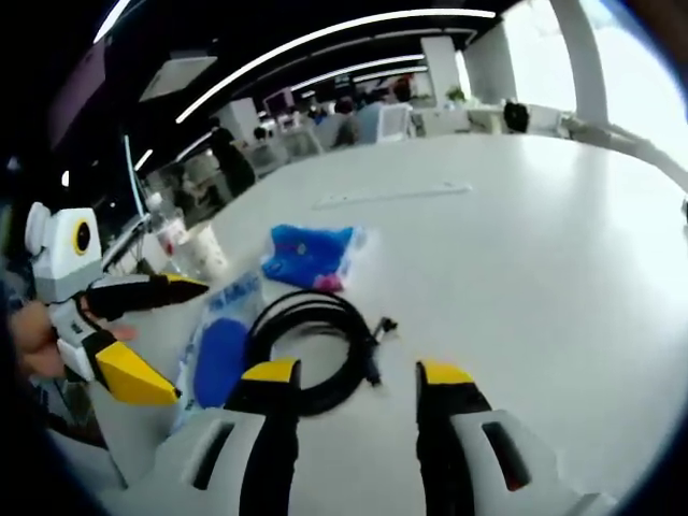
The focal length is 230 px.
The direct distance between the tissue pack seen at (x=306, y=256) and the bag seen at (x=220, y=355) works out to 16 centimetres.
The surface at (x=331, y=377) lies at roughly 15 centimetres from the camera.
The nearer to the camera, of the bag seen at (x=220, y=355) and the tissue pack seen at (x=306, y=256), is the bag.
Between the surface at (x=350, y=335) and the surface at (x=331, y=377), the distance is 4 centimetres.
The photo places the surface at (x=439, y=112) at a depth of 230 centimetres.
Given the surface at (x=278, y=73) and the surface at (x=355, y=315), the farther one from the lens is the surface at (x=278, y=73).
